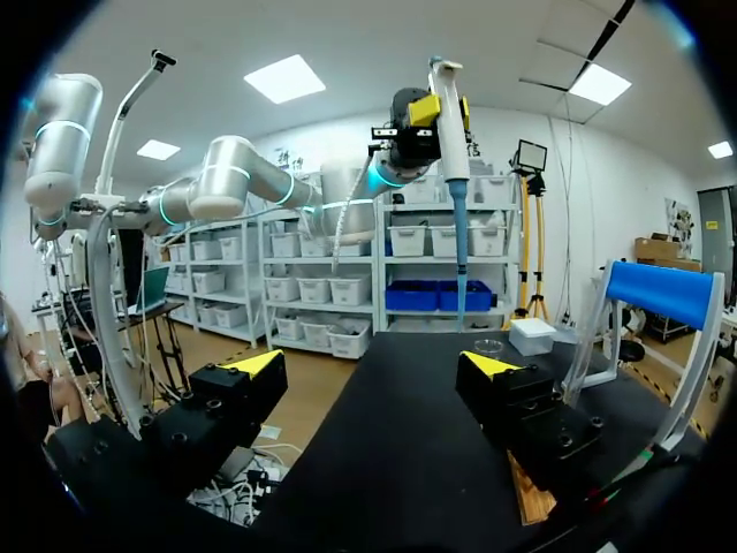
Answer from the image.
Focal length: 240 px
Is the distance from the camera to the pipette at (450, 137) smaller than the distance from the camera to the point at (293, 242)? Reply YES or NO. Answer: YES
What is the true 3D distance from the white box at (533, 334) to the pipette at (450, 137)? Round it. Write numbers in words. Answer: Fifty-six centimetres
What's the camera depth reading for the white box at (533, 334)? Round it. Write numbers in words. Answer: Fifty-two centimetres
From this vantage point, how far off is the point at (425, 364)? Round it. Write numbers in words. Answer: Fifty-six centimetres
